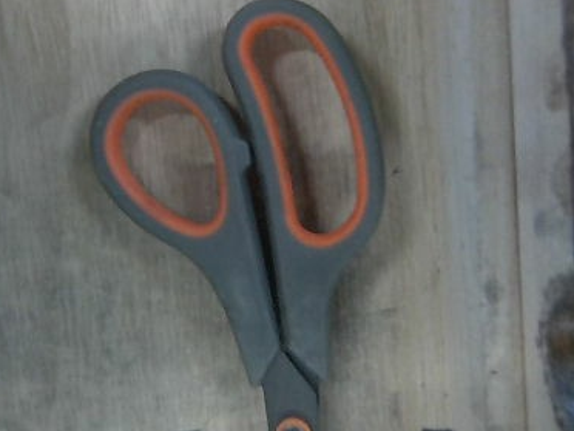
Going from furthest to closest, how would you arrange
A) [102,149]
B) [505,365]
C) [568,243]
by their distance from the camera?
[102,149] > [505,365] > [568,243]

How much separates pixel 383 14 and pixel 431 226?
0.206 feet

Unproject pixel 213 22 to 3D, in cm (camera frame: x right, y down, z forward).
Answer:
(-2.1, -5.5, 20.2)

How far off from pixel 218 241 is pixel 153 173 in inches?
1.08

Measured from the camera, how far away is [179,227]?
201 millimetres

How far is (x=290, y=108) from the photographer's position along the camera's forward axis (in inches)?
8.11

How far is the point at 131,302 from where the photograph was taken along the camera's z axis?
209 mm

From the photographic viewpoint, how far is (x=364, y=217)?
0.672 feet

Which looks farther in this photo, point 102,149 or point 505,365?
point 102,149

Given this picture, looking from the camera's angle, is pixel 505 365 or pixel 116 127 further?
pixel 116 127

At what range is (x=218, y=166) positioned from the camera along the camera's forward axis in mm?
202

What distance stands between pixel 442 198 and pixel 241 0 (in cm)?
8.0

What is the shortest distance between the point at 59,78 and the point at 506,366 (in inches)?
5.59

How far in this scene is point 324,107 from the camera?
0.678 ft

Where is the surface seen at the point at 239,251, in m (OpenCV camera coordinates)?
(-0.013, 0.010, 0.200)

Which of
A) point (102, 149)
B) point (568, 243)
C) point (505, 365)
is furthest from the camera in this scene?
point (102, 149)

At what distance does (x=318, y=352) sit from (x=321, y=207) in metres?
0.04

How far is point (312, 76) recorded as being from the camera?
0.20 metres

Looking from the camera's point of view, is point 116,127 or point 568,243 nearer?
point 568,243

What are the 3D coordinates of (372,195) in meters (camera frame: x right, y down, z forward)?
(0.024, -0.006, 0.205)

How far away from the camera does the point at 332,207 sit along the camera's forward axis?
0.21 m

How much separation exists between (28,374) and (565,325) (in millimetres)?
148

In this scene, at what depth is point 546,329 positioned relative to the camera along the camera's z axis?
0.17 metres
